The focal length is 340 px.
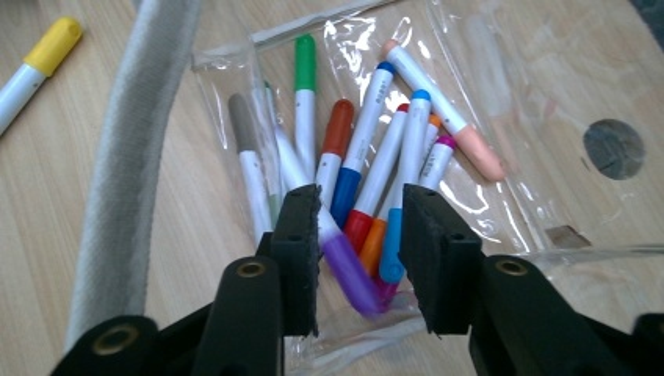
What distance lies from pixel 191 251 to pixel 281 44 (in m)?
0.172

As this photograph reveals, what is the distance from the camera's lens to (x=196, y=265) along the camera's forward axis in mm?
239

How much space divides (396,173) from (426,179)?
0.071 ft

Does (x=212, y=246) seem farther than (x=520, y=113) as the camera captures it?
No

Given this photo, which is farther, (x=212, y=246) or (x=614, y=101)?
(x=614, y=101)

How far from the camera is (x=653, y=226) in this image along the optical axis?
256 millimetres

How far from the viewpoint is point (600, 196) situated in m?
0.259

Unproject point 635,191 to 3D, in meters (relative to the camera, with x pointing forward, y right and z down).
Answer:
(0.261, 0.235, 0.002)

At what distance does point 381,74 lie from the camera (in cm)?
25.2

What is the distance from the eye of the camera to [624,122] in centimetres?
27.0

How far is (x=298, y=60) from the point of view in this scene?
0.828ft

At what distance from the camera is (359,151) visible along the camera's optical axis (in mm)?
242

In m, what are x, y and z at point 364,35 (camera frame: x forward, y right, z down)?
(0.274, 0.027, -0.124)

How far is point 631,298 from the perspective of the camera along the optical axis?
246 mm

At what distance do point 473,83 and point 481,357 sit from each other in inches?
9.74

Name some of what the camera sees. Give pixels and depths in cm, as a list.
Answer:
- blurred purple-capped marker [345, 271]: 21.8 cm

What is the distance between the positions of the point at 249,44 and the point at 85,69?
12.8 cm
